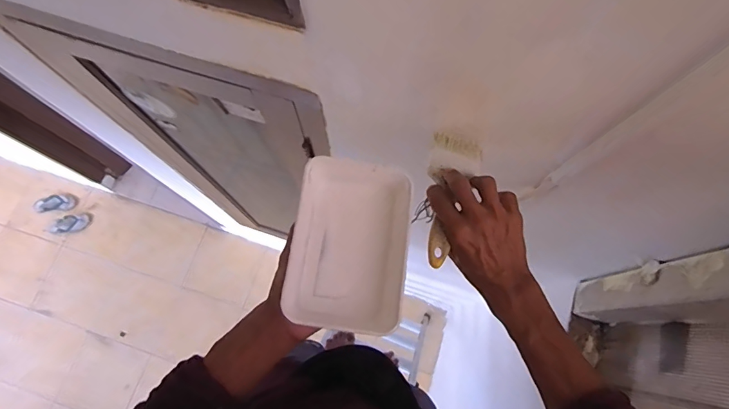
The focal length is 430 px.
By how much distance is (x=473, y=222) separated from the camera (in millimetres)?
444

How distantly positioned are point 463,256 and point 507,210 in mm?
65

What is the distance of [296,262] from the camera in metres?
0.418

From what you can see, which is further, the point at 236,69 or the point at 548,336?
the point at 236,69

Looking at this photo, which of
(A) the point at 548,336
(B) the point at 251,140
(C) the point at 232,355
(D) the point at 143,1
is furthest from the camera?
(B) the point at 251,140

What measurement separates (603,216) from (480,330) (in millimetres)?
1082

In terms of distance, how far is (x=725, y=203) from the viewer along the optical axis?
0.555m

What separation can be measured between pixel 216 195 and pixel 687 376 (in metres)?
1.504

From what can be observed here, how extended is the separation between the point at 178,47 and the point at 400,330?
1.837m

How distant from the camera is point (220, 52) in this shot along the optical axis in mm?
592

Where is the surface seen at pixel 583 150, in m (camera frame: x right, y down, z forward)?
(0.260, -0.065, 0.516)

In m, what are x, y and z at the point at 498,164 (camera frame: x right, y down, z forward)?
(0.195, -0.058, 0.631)

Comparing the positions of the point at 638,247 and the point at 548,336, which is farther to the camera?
the point at 638,247

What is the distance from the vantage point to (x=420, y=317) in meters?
2.453

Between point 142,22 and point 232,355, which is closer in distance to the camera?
point 232,355

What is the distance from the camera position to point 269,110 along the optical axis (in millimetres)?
1300

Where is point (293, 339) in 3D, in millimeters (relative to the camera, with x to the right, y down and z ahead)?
(-74, 143, 457)

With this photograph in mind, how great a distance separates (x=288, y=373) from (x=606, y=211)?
1.764ft

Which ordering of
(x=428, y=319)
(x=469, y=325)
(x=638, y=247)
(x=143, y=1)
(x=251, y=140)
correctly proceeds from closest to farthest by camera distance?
1. (x=143, y=1)
2. (x=638, y=247)
3. (x=251, y=140)
4. (x=469, y=325)
5. (x=428, y=319)

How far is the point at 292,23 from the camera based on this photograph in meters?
0.467

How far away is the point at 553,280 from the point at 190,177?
4.171ft

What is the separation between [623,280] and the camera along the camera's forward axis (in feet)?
2.847

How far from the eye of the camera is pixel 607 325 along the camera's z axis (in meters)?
1.011
